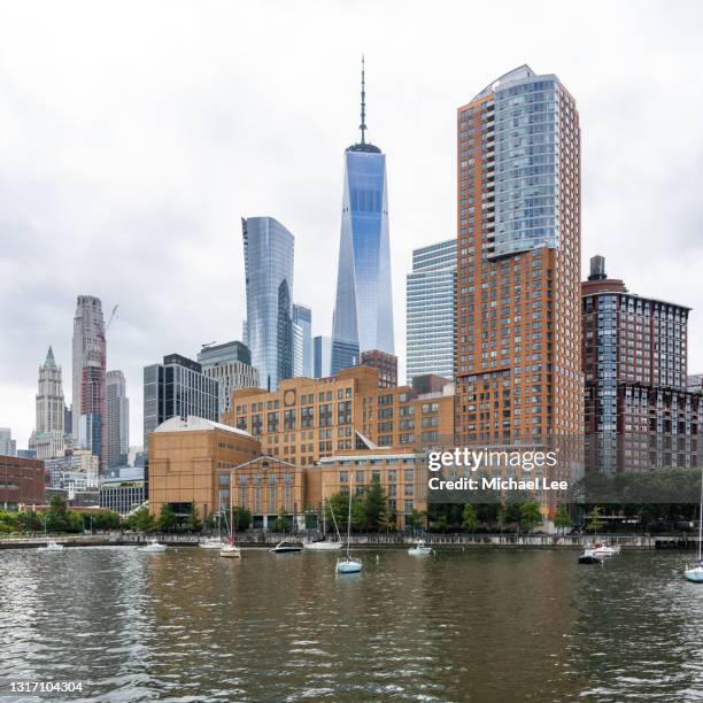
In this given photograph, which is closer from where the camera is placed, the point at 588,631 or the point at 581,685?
the point at 581,685

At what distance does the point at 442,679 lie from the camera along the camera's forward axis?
52.0 m

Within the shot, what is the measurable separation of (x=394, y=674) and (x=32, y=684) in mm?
21783

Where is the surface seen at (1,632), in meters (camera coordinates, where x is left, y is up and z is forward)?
(28.63, -22.99, 70.50)

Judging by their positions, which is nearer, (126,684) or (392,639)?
(126,684)

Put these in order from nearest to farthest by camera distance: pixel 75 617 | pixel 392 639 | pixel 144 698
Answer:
pixel 144 698 < pixel 392 639 < pixel 75 617

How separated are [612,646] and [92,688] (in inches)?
1424

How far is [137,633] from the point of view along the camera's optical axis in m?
68.4

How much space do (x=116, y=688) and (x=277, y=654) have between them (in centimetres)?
1225

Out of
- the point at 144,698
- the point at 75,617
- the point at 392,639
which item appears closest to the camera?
the point at 144,698

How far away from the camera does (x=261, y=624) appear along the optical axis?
235 ft

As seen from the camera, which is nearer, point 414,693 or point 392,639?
point 414,693

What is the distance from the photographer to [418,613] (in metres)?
77.2

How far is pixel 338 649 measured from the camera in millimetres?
61000

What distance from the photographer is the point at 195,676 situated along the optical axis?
53312 millimetres

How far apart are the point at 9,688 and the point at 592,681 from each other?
3446 cm

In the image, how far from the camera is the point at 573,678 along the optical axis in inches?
2061

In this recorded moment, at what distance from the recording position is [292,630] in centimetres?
6875

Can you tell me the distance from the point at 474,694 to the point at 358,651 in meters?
13.4

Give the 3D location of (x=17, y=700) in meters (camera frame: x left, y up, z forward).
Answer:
(18.64, -19.48, 48.12)

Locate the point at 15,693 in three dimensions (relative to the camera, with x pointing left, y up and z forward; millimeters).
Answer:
(19258, -19587, 49375)

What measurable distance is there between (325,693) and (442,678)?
779cm

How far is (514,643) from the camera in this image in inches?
2459
